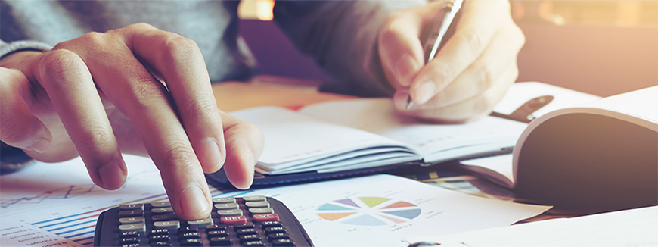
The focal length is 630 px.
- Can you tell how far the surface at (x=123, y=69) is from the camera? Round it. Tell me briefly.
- 30 centimeters, roughly.
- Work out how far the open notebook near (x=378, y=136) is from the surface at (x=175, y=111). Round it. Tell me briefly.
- I'd say 14 centimeters.
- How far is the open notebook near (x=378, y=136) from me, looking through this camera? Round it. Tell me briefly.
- The depth is 39 centimeters.
